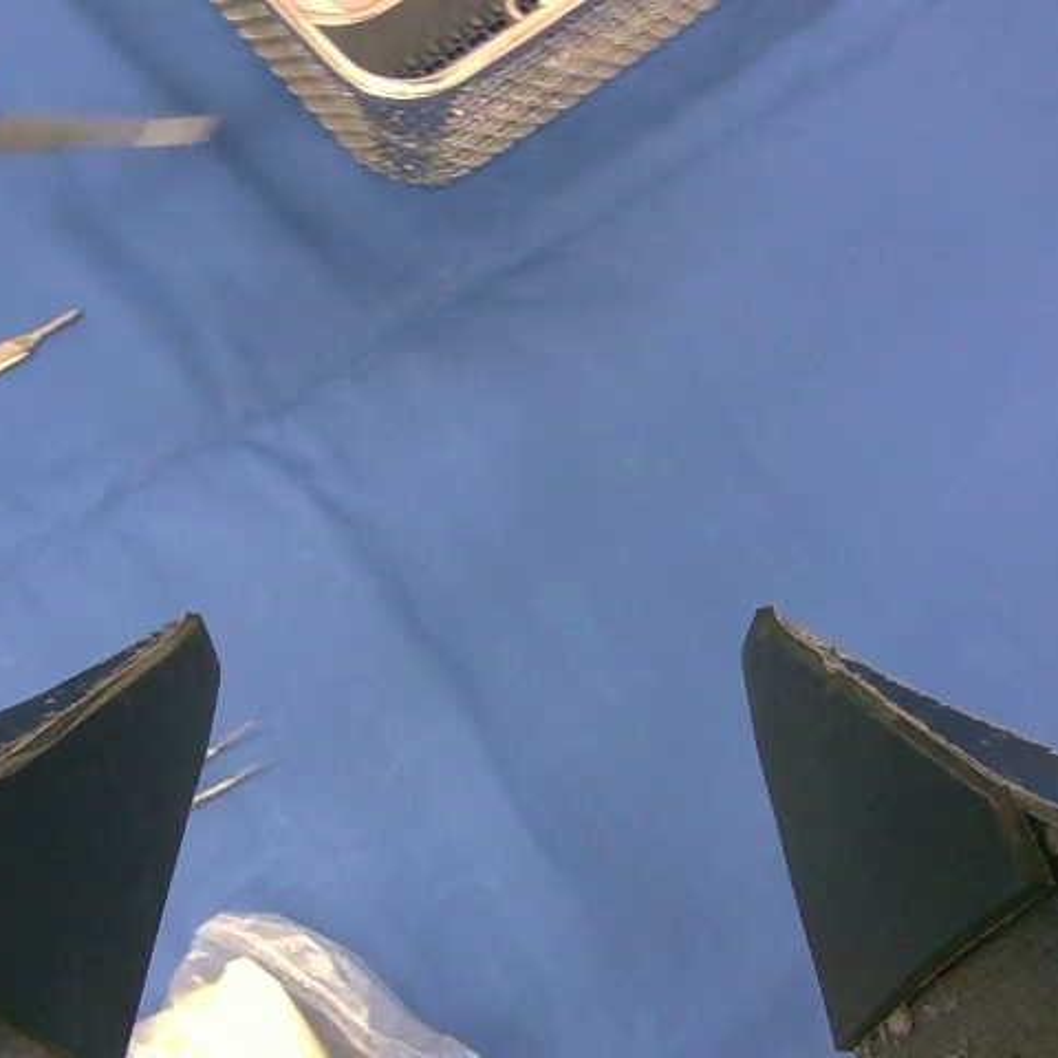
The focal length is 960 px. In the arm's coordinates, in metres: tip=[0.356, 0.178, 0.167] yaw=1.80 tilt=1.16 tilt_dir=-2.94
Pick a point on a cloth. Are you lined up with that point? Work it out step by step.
Cloth: at (902, 340)
Going straight down, the gripper lands at: (449, 717)
Offset right in the picture ≈ 0.159 m
Offset up in the picture ≈ 0.131 m
Picture right, in the arm's axes = (cos(yaw), sin(yaw)) = (cos(1.80), sin(1.80)) = (-0.227, 0.974)
Picture up, in the arm's axes = (-sin(yaw), cos(yaw)) = (-0.974, -0.227)
Move = offset right × picture right + offset up × picture up = 0.159 × (-0.227, 0.974) + 0.131 × (-0.974, -0.227) = (-0.164, 0.125) m
Goal = tip + move = (0.356, 0.178) + (-0.164, 0.125) = (0.192, 0.303) m
Length of the move = √((-0.164)² + 0.125²) = 0.206 m
Lined up (within 0.02 m)? 0.206 ≥ 0.02, so no
